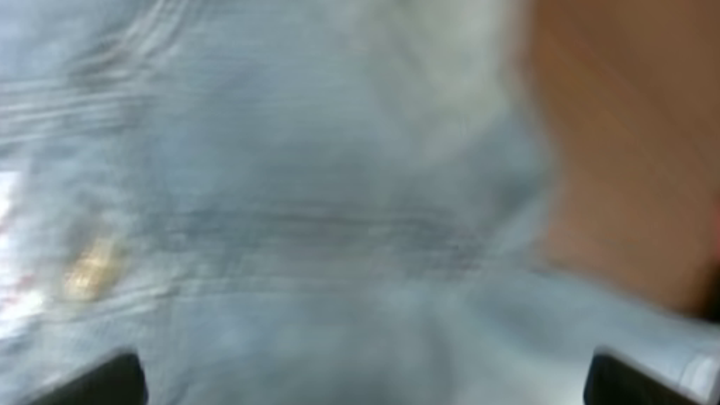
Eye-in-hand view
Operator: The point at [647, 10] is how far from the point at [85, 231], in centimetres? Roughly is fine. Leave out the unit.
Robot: 41
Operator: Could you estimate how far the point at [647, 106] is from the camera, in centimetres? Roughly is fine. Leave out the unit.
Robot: 37
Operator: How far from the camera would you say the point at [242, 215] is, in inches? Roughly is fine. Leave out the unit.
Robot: 8
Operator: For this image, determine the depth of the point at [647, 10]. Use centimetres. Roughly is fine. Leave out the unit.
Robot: 36
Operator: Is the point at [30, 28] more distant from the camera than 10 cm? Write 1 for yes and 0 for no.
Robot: 1
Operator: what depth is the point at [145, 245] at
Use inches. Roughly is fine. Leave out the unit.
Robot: 7
